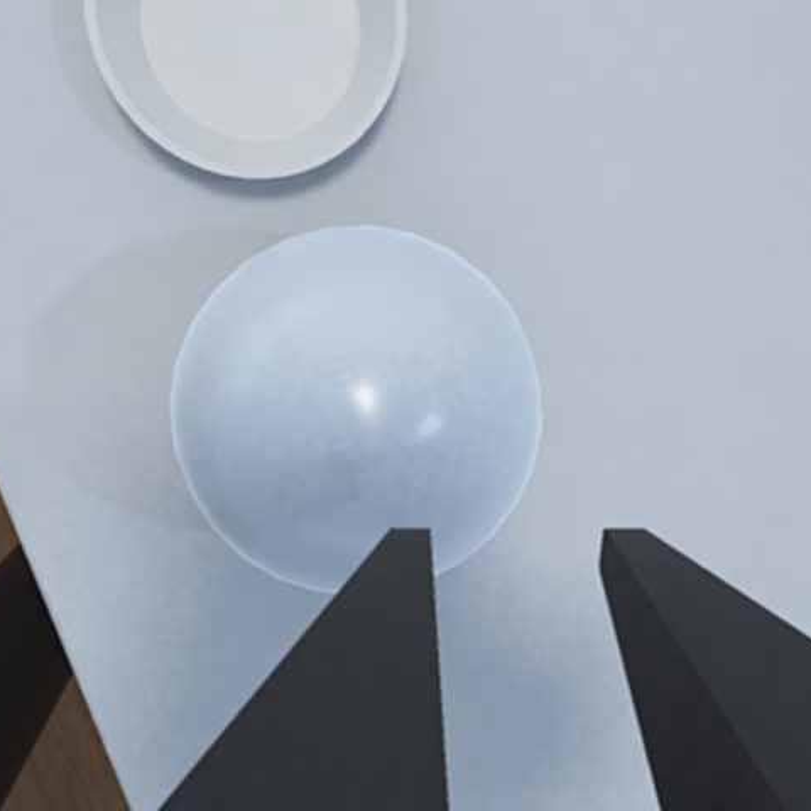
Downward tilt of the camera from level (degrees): 76
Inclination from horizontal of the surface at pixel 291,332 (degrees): 36
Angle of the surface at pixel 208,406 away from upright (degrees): 40
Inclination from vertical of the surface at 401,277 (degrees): 40
